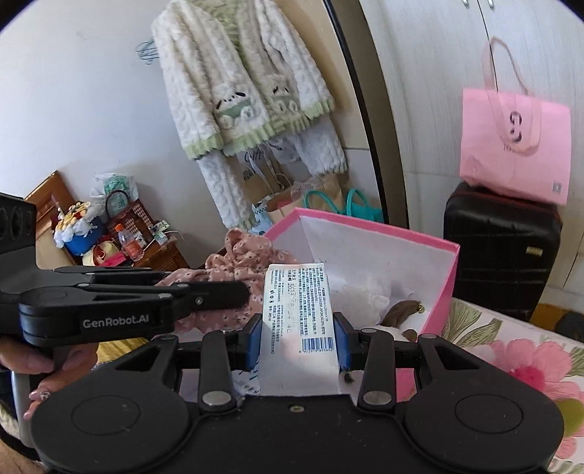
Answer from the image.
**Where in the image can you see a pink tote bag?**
x=515, y=145

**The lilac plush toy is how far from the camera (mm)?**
No lilac plush toy in view

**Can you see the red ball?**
No

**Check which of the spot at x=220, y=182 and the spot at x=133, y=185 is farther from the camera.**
The spot at x=133, y=185

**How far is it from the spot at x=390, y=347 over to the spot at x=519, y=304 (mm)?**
819 mm

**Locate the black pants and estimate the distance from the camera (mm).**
Not found

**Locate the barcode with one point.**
x=317, y=345

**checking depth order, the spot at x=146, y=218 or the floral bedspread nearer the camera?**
The floral bedspread

